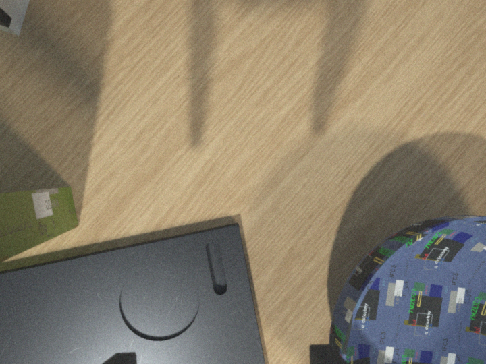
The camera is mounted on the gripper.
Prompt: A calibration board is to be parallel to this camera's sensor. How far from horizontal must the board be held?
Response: about 7 deg

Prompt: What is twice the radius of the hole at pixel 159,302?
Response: about 5 cm

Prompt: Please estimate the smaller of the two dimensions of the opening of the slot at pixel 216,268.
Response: about 1 cm

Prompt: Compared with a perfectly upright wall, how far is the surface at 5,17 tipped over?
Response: about 0 deg

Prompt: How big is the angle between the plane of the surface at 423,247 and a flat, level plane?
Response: about 38 deg

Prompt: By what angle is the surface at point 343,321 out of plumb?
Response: about 1 deg

